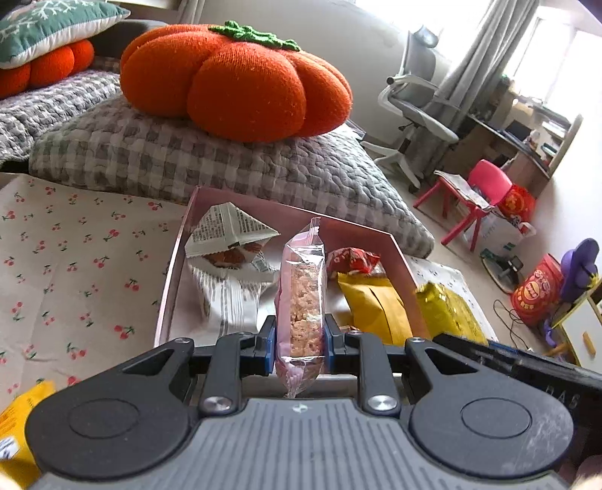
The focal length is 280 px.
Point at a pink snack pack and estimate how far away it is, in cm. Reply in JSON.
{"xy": [301, 285], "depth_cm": 14.0}
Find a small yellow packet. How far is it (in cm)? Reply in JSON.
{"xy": [375, 303], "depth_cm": 25.9}
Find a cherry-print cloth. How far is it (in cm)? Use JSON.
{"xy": [84, 259], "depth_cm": 21.2}
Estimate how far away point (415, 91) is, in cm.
155.9
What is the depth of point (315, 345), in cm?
12.3
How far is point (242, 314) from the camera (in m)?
0.20
